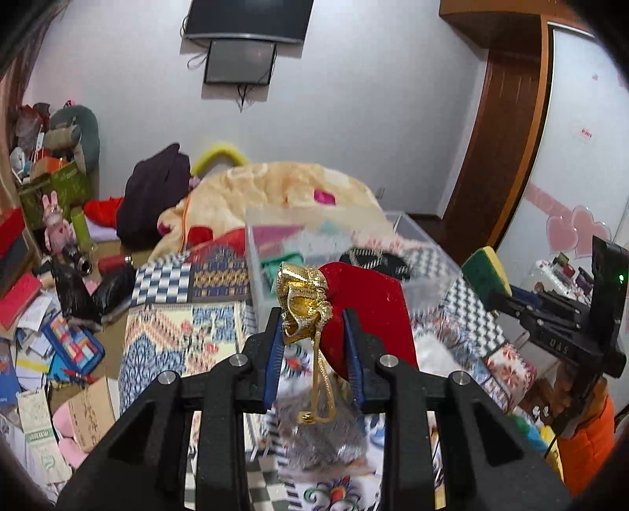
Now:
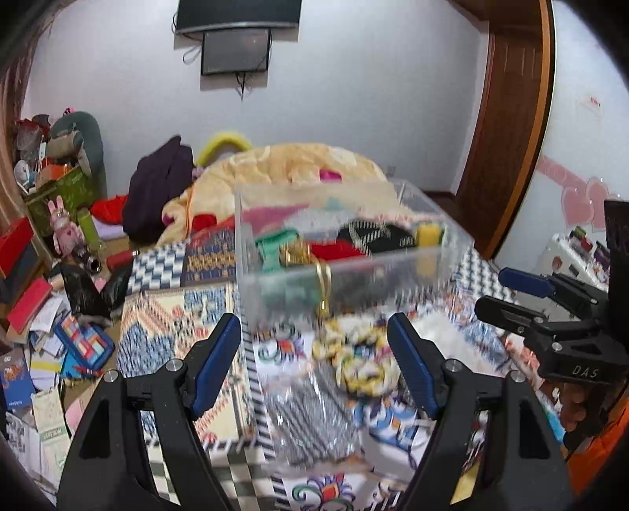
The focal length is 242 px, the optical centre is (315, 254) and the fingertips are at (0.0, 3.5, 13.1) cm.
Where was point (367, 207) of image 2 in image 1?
[361, 232]
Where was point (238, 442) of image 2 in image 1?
[252, 452]
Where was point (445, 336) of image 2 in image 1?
[435, 356]
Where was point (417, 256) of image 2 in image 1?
[411, 283]
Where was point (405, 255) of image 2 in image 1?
[402, 283]
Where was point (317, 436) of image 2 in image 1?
[328, 444]
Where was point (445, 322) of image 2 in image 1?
[434, 344]
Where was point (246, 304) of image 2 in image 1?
[256, 323]
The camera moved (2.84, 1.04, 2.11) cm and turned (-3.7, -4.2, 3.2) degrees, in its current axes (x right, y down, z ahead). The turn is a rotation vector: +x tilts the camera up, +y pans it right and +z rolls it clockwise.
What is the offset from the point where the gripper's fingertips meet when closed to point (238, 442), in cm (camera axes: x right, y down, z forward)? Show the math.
Match in image 1: (252, 452)
Lens distortion: too large to triangulate
Depth by eye ≈ 14.0 cm
Right of the camera ≈ -6.0 cm
Down from the camera ≈ 14.8 cm
From the fingertips = (right, down, depth) - fingertips = (-6.0, 14.8, 14.0) - (0.0, 3.5, 13.1) = (-6.0, 11.3, 0.9) cm
Between the fingers? no
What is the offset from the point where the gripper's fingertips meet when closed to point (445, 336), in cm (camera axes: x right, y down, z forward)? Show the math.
Match in image 1: (435, 356)
Lens distortion: too large to triangulate
Depth by eye ≈ 18.4 cm
Right of the camera ≈ 11.6 cm
Down from the camera ≈ 7.3 cm
From the fingertips = (right, down, depth) - fingertips = (11.6, 7.3, 18.4) - (0.0, 3.5, 13.1) = (11.6, 3.8, 5.3) cm
Between the fingers? no
